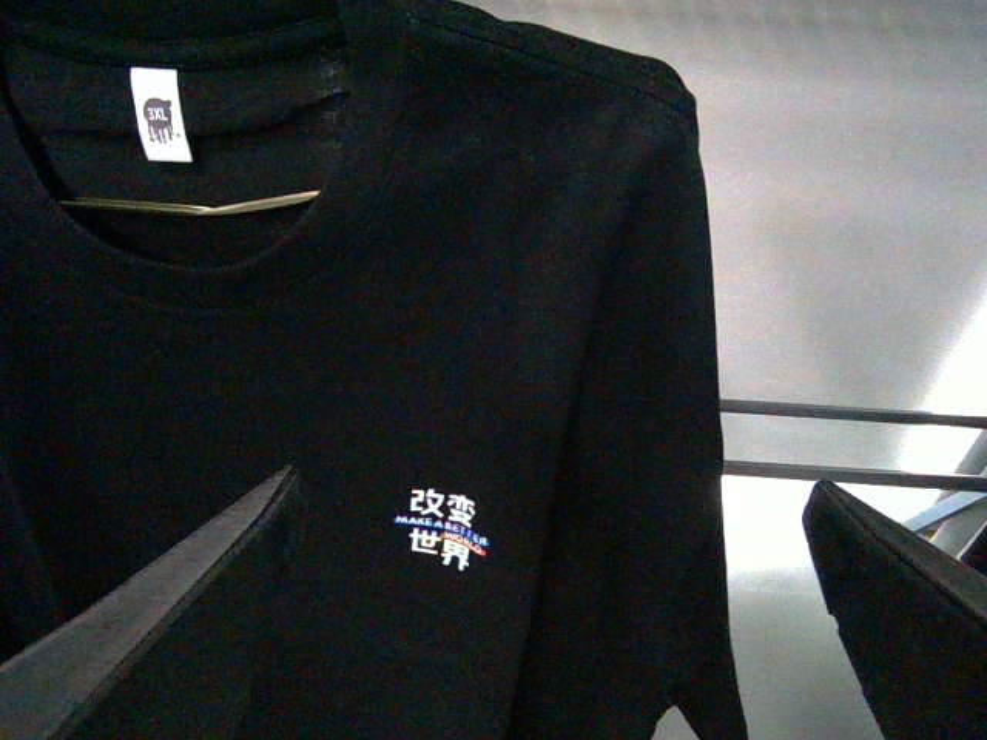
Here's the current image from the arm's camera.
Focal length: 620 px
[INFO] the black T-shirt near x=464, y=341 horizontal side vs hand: Left.
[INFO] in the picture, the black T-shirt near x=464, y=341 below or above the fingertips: Above.
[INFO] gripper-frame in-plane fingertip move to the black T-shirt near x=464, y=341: Left 2.2 centimeters; down 5.3 centimeters.
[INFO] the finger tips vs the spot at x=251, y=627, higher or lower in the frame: Higher.
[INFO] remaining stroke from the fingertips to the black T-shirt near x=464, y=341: 16.1 centimeters.
